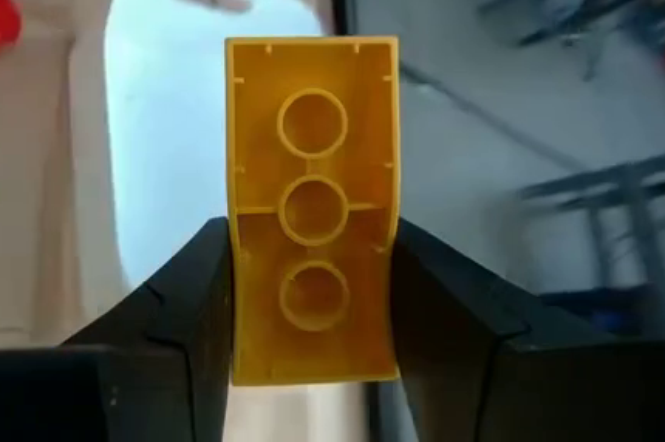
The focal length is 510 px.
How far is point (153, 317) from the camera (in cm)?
6.4
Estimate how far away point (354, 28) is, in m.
0.479
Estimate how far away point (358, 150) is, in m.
0.092
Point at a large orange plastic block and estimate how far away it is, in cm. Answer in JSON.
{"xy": [313, 172], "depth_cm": 9.2}
